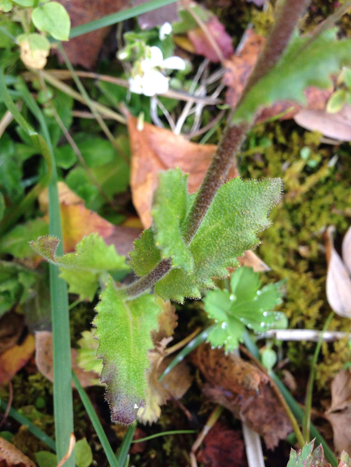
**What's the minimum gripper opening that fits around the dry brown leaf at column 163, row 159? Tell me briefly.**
roughly 0.031 meters

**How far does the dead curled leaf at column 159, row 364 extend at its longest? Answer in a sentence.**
I make the dead curled leaf at column 159, row 364 about 0.033 meters.

